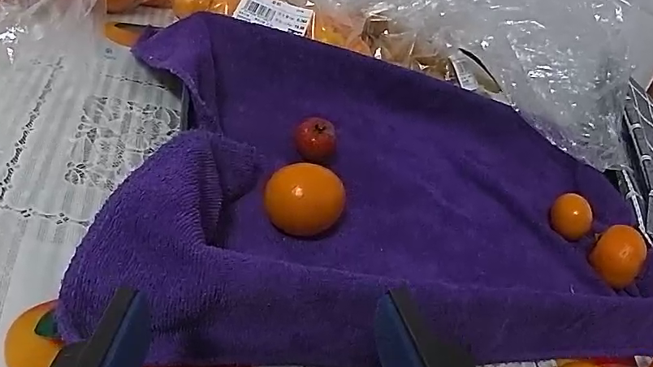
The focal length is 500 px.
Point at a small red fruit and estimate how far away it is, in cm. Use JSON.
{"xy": [313, 137], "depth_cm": 26.1}
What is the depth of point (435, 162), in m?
0.320
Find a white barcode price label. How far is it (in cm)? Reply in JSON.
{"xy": [254, 2], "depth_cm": 37.8}
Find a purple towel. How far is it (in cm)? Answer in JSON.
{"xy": [448, 177], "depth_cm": 30.9}
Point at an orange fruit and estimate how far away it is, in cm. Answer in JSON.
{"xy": [304, 199], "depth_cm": 20.6}
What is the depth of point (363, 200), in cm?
25.7
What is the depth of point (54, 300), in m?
0.158
